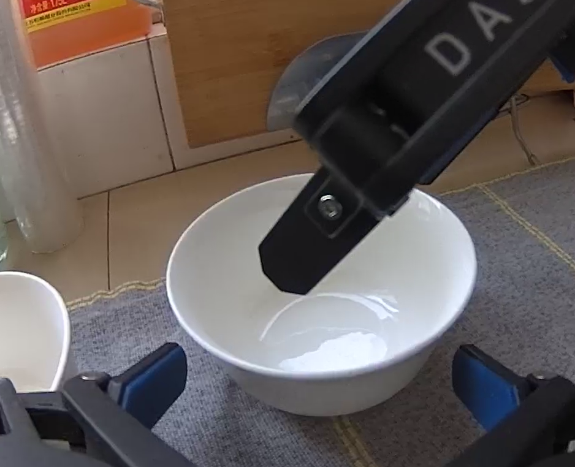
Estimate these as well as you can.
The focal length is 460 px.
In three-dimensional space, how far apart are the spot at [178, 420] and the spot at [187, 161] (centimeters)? about 23 cm
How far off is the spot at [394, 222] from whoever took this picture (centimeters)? about 19 cm
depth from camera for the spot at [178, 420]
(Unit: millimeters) about 165 mm
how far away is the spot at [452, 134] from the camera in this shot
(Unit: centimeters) about 6 cm
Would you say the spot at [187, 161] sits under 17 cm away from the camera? no
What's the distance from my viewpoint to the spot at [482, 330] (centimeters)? about 19 cm
